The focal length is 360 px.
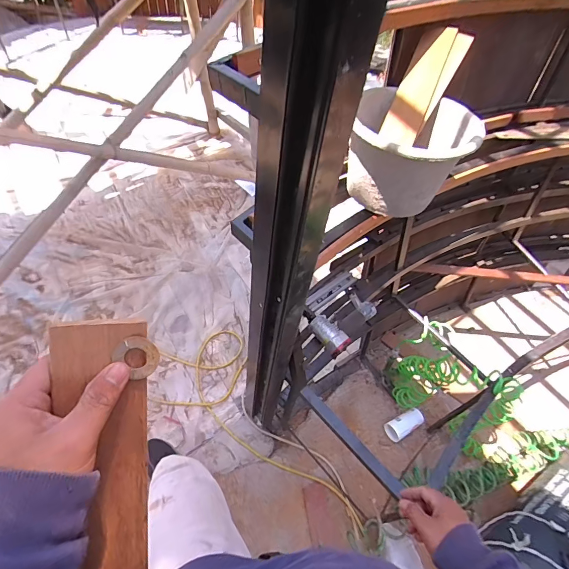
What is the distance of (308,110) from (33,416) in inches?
13.81

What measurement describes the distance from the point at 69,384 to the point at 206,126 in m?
2.31

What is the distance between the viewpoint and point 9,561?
0.21 metres

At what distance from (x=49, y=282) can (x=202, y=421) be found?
0.89 metres

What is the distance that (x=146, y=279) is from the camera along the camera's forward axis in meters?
1.61

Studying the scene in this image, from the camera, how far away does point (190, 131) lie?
2369 millimetres

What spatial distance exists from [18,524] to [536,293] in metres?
2.05

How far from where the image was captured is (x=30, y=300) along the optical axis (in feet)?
4.98

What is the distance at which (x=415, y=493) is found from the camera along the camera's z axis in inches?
21.37

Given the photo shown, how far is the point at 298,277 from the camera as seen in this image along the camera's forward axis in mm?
556

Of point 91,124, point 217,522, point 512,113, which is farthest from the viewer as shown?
point 91,124

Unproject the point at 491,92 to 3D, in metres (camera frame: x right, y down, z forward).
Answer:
(0.586, -0.544, 1.030)

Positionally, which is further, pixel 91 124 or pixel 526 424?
pixel 91 124

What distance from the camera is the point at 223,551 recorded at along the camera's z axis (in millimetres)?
501

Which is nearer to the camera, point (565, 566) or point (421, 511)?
point (421, 511)

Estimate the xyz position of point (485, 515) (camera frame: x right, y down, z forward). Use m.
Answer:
(0.617, 0.712, 1.120)

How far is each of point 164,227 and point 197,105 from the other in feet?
3.06

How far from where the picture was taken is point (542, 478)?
1.20 meters

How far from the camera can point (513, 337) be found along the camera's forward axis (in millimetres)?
1596

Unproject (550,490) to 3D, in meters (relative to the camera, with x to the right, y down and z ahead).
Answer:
(0.765, 0.593, 1.047)

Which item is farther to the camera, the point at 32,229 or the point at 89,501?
the point at 32,229

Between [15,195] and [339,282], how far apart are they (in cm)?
178.2

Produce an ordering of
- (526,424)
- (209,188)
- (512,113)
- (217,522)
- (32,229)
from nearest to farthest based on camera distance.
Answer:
(217,522)
(512,113)
(32,229)
(526,424)
(209,188)
